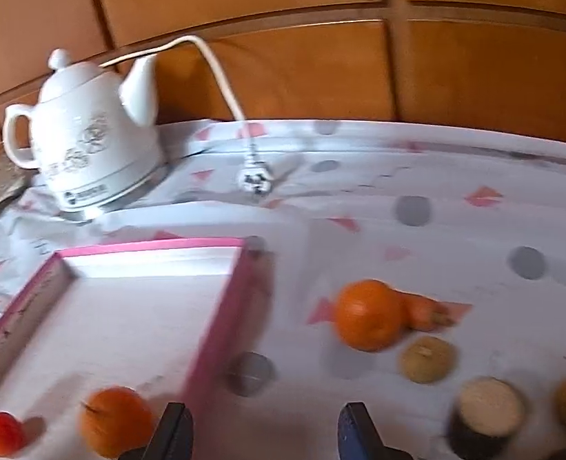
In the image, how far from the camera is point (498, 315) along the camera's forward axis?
0.244 meters

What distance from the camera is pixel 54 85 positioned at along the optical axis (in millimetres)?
410

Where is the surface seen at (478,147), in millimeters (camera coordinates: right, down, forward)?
(205, -93, 411)

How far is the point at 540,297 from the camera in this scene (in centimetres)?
24.9

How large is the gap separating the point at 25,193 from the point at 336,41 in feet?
1.693

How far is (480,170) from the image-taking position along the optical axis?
38.2 centimetres

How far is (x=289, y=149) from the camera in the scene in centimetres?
48.0

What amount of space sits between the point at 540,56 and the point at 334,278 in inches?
12.62

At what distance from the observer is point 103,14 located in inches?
20.08

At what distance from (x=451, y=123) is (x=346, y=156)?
12.6 centimetres

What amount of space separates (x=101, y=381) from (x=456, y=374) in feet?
0.709

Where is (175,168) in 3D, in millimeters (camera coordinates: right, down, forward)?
(-131, -78, 511)

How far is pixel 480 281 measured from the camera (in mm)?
271

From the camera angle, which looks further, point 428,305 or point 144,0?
point 144,0

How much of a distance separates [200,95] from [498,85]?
0.357 metres

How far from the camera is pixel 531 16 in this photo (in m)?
0.334

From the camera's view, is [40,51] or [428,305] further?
[40,51]

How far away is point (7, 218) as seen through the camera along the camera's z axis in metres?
0.532

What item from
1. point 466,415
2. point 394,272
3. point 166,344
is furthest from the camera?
point 394,272

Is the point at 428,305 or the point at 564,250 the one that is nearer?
the point at 428,305

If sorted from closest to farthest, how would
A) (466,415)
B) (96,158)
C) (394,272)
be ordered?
(466,415)
(394,272)
(96,158)

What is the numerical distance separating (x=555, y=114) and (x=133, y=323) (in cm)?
45.1

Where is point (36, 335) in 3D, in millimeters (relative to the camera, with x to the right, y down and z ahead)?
(-197, 78, 292)
